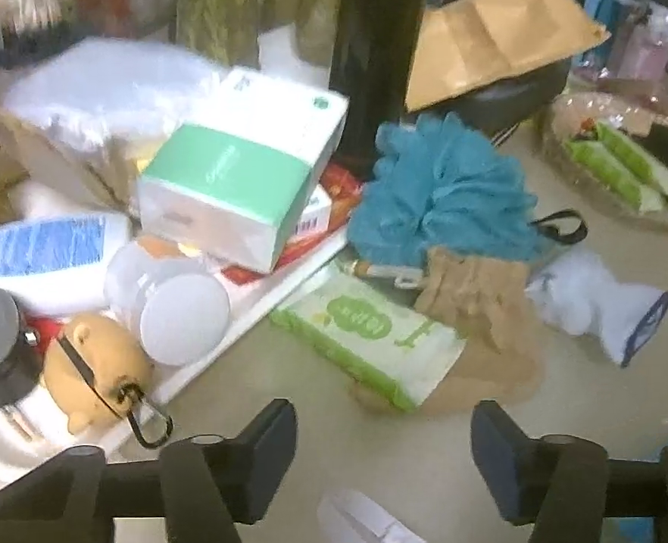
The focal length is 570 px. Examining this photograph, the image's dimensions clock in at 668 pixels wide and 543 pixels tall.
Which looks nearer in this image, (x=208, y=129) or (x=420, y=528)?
(x=420, y=528)

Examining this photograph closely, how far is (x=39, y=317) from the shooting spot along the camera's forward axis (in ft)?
0.97

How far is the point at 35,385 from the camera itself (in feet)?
0.90

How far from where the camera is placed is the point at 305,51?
628 millimetres

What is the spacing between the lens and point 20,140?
12.44 inches

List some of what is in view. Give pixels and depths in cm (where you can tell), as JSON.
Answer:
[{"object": "tan drawstring pouch", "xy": [485, 302], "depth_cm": 31.3}, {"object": "fluffy teal mesh bath sponge", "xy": [444, 194]}]

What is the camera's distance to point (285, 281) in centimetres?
34.6

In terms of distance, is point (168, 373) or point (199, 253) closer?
point (168, 373)

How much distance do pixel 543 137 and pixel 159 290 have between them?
415mm

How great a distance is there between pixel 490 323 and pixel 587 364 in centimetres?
9.0

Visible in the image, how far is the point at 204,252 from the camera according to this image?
0.33 m

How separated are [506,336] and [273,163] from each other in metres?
0.17

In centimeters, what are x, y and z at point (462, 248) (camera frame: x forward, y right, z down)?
(32.5, 7.5, -1.3)

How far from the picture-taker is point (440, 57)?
0.46 m

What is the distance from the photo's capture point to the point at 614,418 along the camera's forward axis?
313mm

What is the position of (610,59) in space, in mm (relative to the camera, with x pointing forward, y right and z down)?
(686, 383, -304)

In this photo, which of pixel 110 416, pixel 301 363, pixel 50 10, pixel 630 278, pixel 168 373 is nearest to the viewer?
pixel 50 10

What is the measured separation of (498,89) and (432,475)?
0.35 metres
